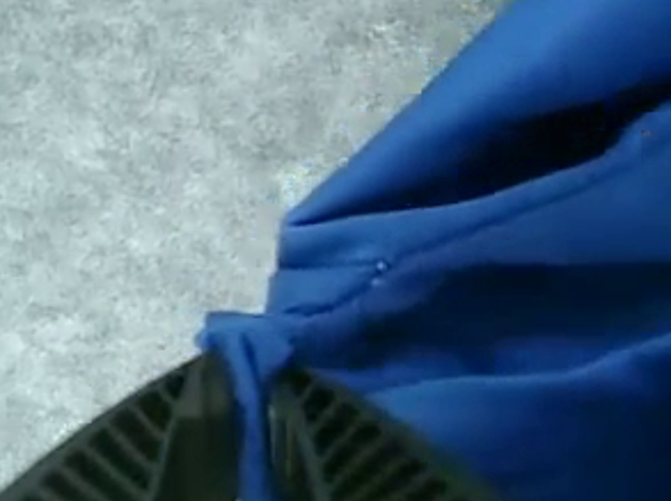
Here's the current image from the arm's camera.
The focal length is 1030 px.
Is point (62, 250) at less than 40 cm from the camera?
Answer:
yes
how about point (461, 24), is it farther than 10 cm from the camera
Answer:
yes
Depth to point (83, 37), please. (in cm)
Answer:
That's 23.1 cm.
Which has the larger distance to the camera, point (97, 486) or point (177, 227)?
Answer:
It would be point (177, 227).
In this image, is point (408, 479) over 6 cm away from the camera?
Answer:
yes
So is point (58, 5) further from the camera than 14 cm, would you say?
Answer:
yes
How distant is point (177, 227) from point (461, 24)? (in cm)
Answer:
7.8 cm
